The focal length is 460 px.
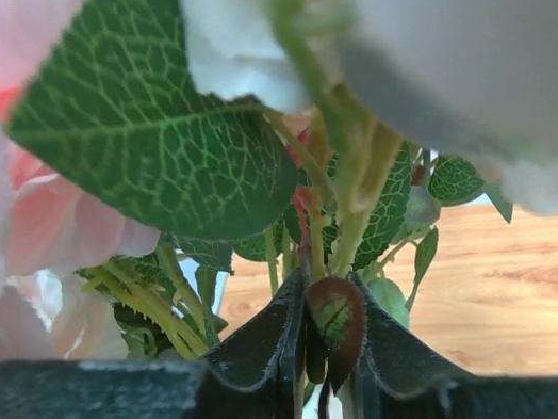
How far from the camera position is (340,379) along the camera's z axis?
99 mm

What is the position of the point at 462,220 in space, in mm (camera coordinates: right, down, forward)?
(256, 15, 617)

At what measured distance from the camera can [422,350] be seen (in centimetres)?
8.2

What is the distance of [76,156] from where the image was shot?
0.240 feet

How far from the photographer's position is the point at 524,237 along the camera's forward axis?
568mm

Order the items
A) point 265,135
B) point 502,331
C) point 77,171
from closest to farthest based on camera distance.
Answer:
point 77,171
point 265,135
point 502,331

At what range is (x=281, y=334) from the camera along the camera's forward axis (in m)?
0.091

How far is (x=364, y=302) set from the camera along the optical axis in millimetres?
107

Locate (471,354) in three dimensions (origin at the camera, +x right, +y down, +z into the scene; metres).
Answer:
(0.206, 0.155, 0.468)

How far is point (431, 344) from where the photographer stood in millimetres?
489

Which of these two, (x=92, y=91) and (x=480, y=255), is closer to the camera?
(x=92, y=91)

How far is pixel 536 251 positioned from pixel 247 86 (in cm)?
57.6

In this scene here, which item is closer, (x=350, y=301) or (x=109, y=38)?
(x=109, y=38)

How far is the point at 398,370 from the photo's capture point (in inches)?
2.77

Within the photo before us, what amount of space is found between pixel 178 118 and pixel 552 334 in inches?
20.19

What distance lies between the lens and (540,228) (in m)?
0.571

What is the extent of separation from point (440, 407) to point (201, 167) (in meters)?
0.061

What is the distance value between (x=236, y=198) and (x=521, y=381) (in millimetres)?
65

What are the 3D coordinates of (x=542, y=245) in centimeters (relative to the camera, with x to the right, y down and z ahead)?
(33.5, 4.6, 54.9)

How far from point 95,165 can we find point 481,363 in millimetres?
484

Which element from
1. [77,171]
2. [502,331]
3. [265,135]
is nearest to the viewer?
[77,171]

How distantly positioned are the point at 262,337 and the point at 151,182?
0.036 metres

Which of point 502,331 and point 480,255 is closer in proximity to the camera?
point 502,331
